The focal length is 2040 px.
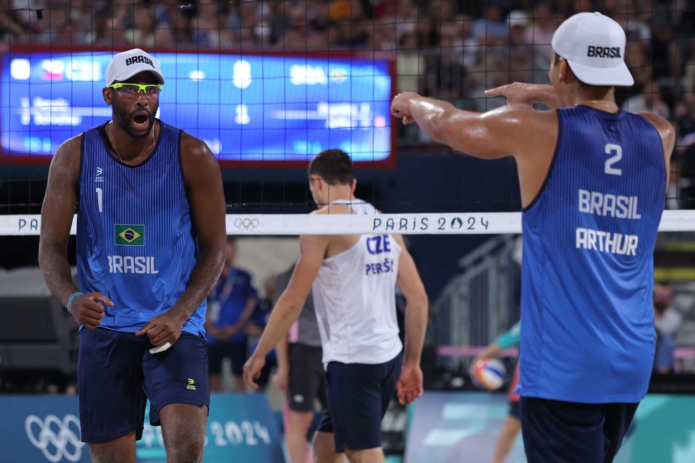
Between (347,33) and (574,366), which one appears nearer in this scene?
(574,366)

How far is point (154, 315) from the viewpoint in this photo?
28.5ft

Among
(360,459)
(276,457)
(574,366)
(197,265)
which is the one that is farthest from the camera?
(276,457)

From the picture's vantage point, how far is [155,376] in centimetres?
854

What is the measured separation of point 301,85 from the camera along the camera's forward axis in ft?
66.4

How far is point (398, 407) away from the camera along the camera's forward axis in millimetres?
17125

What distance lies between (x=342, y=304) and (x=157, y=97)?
10.0 ft

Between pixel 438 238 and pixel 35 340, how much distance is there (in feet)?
25.4

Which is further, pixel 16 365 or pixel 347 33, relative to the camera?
pixel 347 33

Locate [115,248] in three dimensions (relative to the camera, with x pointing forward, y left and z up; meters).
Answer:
(8.76, 1.00, -0.07)

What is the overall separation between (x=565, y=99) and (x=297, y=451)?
7.65m

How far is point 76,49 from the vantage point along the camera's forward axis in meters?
19.7

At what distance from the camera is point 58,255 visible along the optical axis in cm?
883

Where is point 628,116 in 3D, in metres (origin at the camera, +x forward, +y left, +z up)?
(6.93, -0.96, 0.39)

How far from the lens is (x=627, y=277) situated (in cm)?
682

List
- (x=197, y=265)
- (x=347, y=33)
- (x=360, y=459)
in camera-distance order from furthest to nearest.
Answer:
(x=347, y=33) → (x=360, y=459) → (x=197, y=265)

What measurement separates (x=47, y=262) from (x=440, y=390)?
8.74m

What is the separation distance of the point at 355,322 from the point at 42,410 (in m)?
5.42

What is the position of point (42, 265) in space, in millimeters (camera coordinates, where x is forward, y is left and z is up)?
(8812, 1315, -148)

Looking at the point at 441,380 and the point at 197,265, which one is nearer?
the point at 197,265

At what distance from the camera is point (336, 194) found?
12016 mm

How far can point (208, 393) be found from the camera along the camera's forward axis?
28.3 ft

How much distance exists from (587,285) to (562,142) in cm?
48
